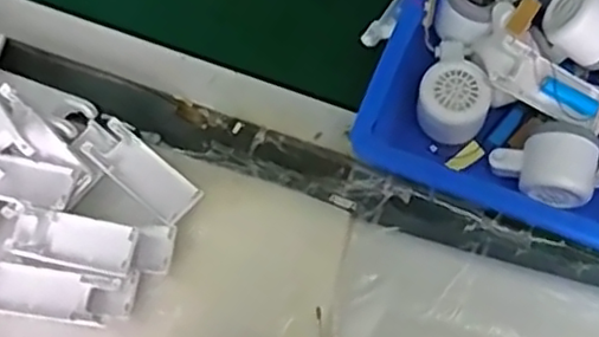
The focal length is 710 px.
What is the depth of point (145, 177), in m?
0.575
